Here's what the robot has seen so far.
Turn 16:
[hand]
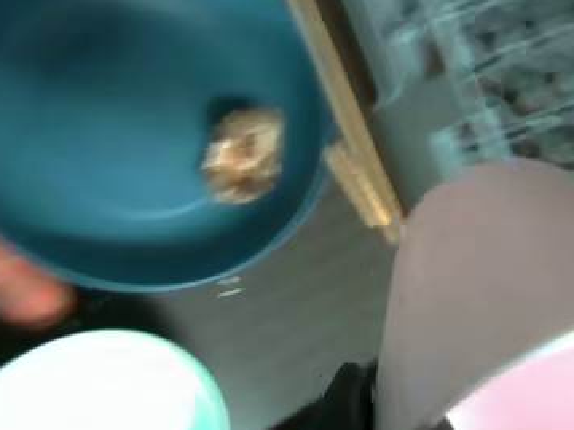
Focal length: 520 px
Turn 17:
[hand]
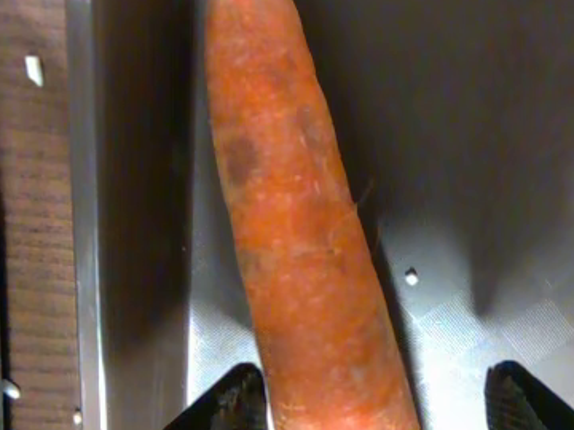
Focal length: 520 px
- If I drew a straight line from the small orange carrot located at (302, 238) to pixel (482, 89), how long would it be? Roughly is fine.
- 43 millimetres
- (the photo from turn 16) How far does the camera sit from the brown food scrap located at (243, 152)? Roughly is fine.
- 326 millimetres
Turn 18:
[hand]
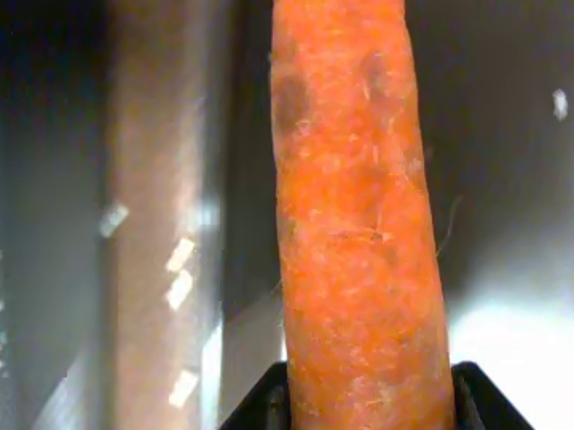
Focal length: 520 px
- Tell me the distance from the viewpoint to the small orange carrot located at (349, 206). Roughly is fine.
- 74 millimetres
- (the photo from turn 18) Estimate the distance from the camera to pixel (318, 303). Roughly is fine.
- 75 millimetres
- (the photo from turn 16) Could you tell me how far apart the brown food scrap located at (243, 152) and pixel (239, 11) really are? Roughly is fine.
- 88 millimetres
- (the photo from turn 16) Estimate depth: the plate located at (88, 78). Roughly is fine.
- 321 millimetres
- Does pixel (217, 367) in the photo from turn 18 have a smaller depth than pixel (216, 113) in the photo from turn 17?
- No
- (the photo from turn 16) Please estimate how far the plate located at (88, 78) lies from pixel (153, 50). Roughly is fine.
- 42 millimetres
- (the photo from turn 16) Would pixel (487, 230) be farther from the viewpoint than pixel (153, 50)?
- No
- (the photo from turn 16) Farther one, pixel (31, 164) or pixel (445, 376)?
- Pixel (31, 164)
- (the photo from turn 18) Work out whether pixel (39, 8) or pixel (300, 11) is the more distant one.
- Pixel (39, 8)
